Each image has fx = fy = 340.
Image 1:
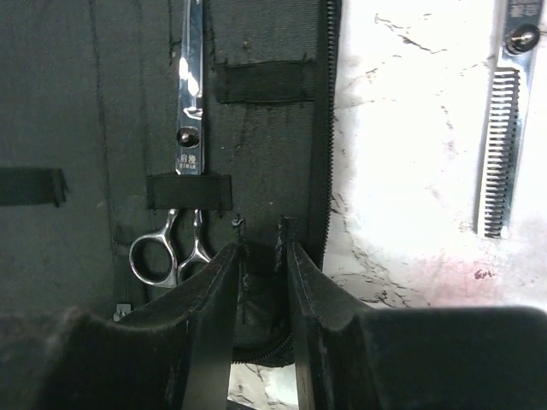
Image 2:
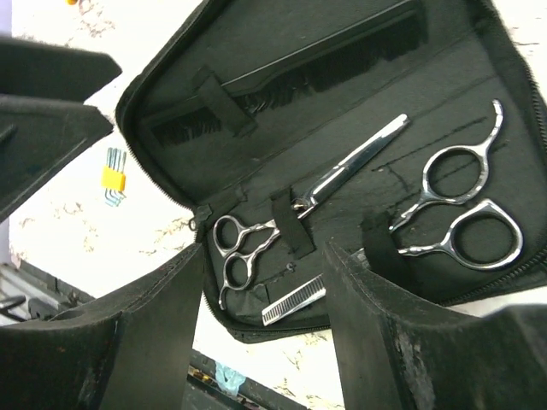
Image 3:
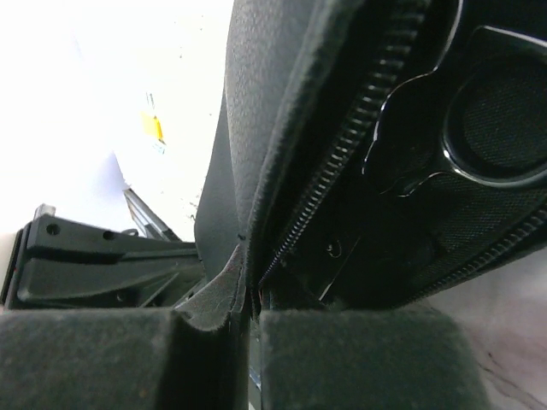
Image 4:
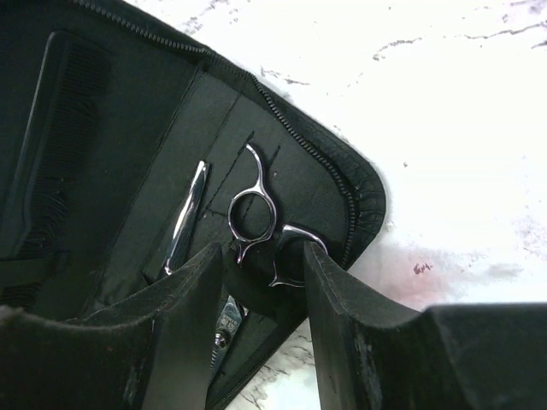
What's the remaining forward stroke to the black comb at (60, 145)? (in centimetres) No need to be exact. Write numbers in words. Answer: Four centimetres.
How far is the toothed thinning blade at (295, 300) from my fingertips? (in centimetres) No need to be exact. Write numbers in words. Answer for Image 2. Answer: Six centimetres.
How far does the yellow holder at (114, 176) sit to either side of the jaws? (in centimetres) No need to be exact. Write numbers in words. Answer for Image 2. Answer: Sixteen centimetres to the left.
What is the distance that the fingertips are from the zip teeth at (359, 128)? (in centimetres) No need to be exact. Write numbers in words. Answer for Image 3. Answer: Nine centimetres.
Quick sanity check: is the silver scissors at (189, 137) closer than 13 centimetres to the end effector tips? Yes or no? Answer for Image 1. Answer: Yes.
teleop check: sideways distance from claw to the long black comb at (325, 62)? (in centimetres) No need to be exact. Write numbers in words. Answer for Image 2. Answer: Three centimetres to the right.
